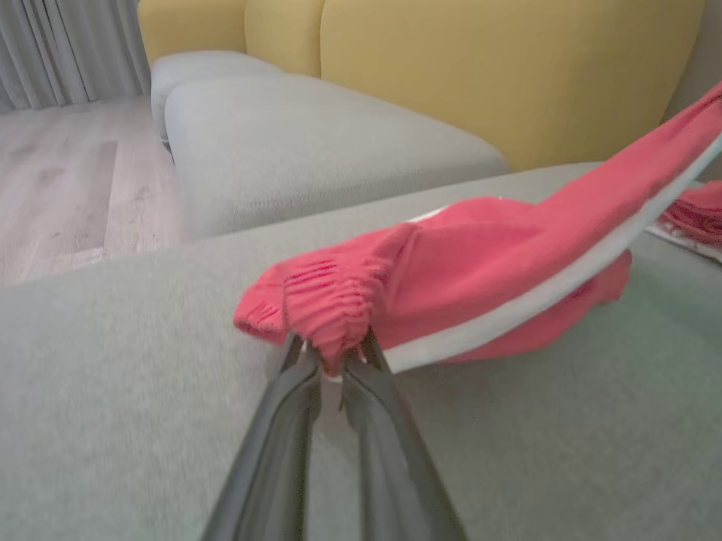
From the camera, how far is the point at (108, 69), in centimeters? The camera is 278.6 centimeters from the point at (108, 69).
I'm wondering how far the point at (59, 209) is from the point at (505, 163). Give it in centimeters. Estimated: 142.2 centimeters.
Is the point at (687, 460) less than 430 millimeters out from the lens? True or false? True.
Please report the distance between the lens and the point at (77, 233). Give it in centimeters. 106.9 centimeters, roughly.
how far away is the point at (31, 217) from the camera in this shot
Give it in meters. 1.149 meters, roughly.
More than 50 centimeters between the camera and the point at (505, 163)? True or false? True.
